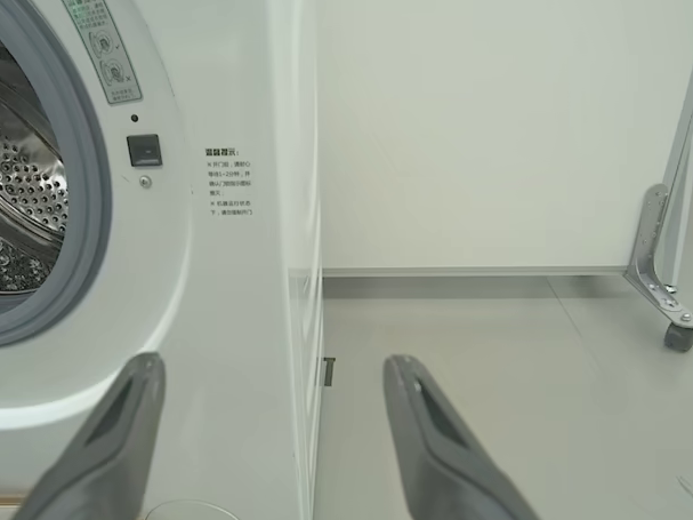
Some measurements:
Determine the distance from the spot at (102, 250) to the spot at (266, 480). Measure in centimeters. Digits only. 24.4
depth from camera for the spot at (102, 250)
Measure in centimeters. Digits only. 40.2
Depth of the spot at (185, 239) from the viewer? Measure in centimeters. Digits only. 38.9
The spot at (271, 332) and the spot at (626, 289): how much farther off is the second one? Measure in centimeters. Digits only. 77.5
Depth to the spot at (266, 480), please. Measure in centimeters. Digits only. 48.0
